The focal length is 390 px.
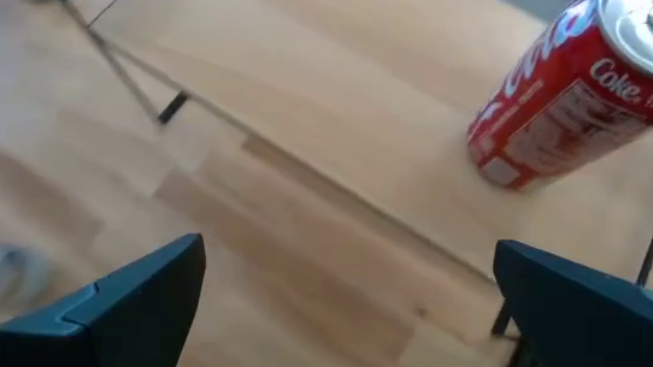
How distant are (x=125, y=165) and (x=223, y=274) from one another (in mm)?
156

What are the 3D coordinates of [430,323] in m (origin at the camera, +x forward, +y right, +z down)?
(0.364, 0.097, 0.131)

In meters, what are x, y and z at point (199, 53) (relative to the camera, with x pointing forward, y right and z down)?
(0.276, -0.090, -0.093)

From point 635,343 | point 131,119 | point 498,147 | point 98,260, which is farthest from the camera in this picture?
point 131,119

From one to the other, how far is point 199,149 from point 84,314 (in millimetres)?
365

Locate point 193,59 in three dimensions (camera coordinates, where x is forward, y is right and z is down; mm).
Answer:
(274, -94, -88)

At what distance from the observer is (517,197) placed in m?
0.251

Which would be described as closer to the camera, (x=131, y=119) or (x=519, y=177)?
(x=519, y=177)

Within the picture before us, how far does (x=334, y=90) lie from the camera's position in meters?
0.270

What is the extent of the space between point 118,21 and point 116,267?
224 millimetres

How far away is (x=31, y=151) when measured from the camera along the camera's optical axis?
401mm

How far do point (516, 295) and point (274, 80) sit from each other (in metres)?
0.218

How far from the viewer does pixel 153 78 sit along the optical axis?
433mm

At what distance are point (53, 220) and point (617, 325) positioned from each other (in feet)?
1.470

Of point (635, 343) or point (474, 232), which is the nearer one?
point (635, 343)

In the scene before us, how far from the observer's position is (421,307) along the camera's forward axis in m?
0.369

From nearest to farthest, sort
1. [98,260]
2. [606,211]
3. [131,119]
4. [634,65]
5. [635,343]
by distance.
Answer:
1. [635,343]
2. [634,65]
3. [606,211]
4. [98,260]
5. [131,119]

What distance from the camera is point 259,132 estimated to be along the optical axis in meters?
0.259

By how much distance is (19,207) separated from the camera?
383 mm

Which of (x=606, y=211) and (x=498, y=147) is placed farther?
(x=606, y=211)

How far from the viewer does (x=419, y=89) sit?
272 millimetres

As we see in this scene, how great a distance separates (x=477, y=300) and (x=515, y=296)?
303 millimetres

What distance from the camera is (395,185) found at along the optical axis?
25.1 cm
